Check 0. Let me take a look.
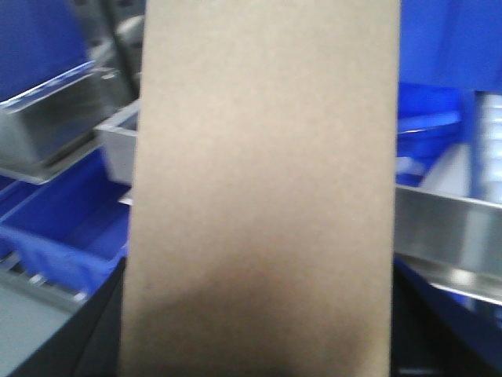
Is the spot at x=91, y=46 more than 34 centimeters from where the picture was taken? yep
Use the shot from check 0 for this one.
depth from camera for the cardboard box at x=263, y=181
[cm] 7.9
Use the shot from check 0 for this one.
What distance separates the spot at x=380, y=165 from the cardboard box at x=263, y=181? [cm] 2.4
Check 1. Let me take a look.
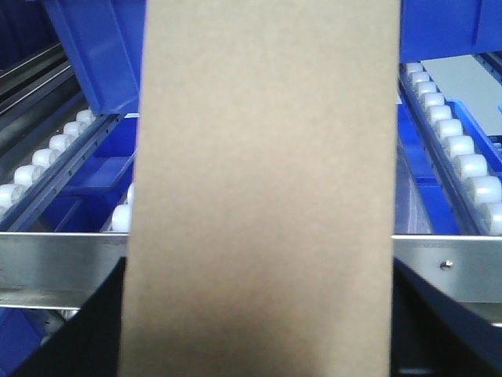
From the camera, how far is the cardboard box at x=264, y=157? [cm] 8.0
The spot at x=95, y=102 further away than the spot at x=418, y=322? yep
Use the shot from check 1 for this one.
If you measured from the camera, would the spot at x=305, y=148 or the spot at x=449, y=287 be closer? spot at x=305, y=148
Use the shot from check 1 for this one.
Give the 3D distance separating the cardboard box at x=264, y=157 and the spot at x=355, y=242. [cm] 2.6
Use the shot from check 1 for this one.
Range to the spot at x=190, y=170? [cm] 8.2
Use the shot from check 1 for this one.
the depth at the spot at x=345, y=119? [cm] 8.1
